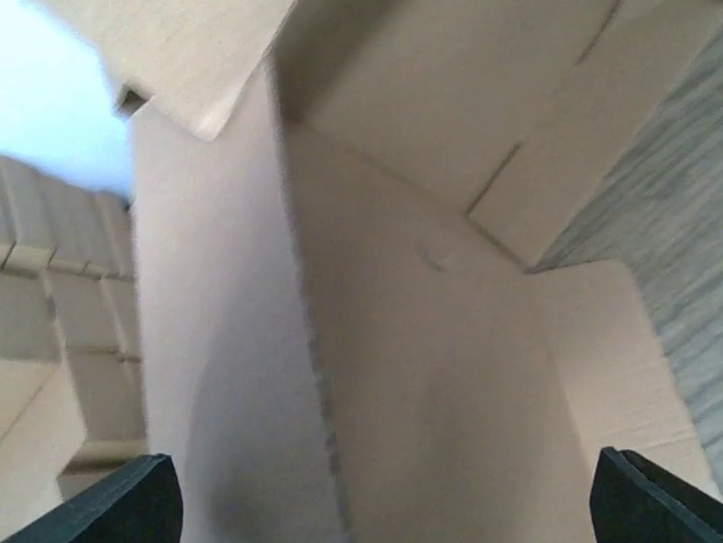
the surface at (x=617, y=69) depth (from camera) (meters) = 0.33
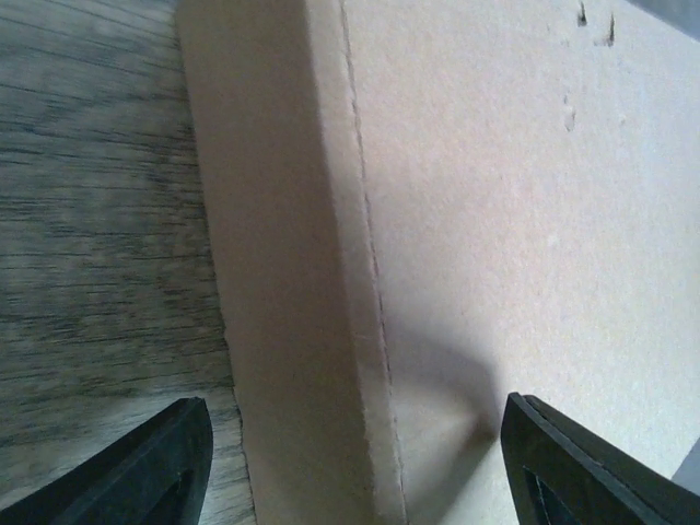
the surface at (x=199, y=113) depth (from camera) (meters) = 0.11
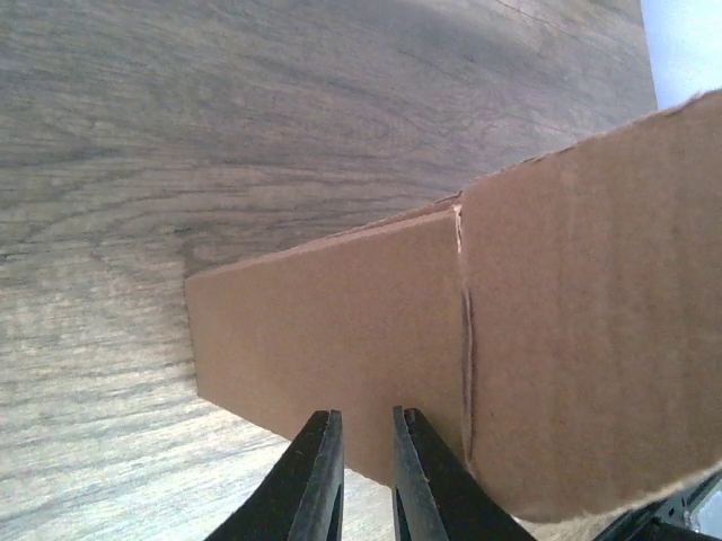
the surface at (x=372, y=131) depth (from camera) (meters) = 0.31
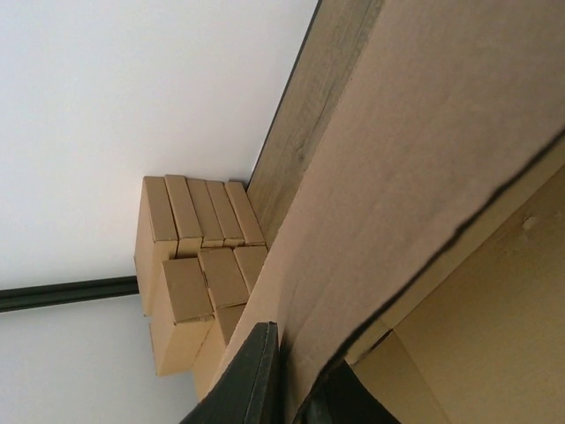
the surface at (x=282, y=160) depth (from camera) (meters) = 0.49
